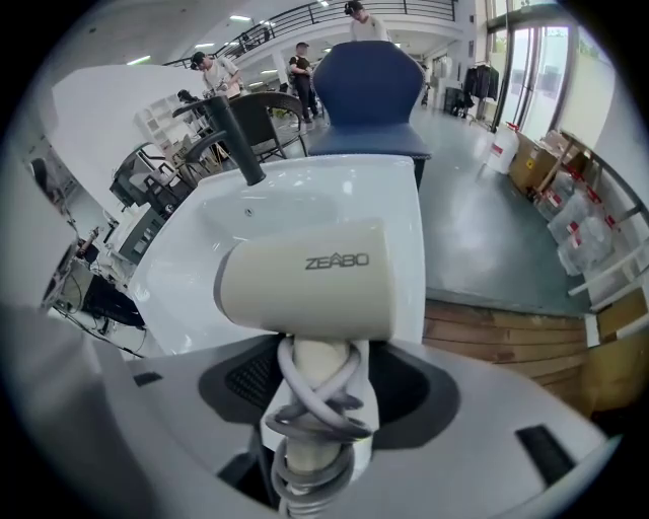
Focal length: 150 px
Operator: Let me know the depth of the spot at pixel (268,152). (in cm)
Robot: 74.5
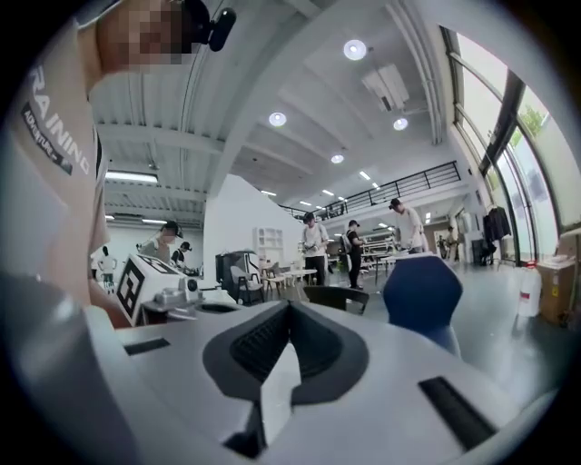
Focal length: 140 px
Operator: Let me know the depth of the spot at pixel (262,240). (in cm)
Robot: 405.8
